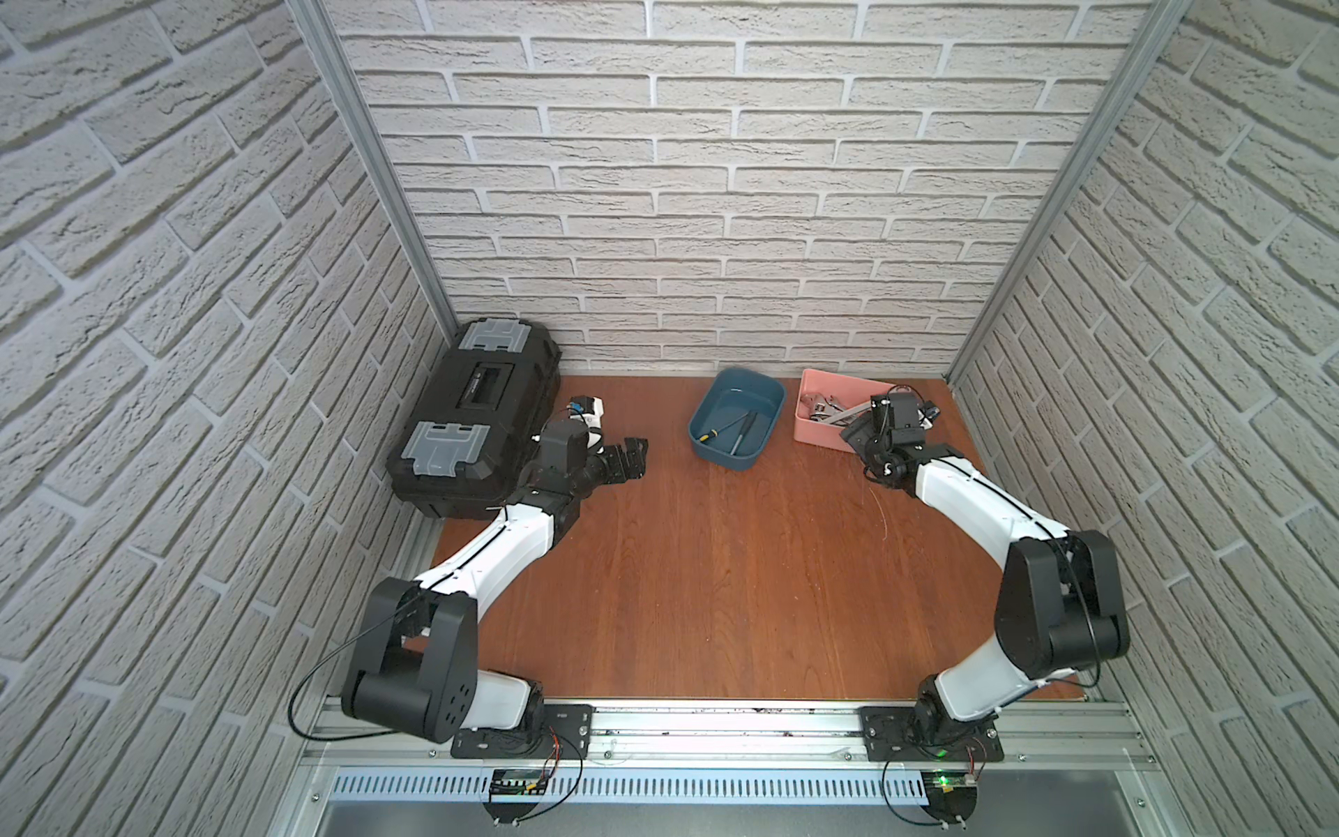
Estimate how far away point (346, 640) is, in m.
0.827
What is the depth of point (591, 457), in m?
0.763
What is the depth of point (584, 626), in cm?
85.8
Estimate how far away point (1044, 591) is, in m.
0.460
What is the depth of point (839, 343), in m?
1.203
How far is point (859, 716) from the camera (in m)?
0.772
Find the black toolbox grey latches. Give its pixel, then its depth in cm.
(464, 448), 86.6 cm
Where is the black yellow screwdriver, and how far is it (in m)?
(710, 433), 1.105 m
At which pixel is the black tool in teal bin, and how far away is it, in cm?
(744, 417), 114.3 cm
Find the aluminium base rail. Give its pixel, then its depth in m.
(695, 741), 0.765 m
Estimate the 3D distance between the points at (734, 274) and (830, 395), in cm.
35.4
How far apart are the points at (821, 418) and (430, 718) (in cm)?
90.8
